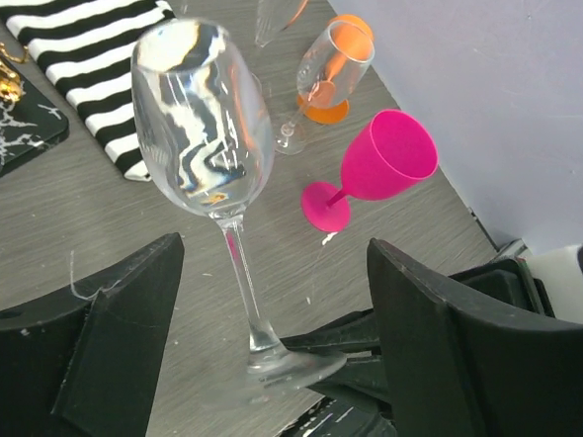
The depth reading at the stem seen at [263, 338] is 18.2 centimeters.
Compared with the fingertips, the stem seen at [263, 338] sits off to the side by 0.6 centimeters left.
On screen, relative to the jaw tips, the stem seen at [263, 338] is lower.
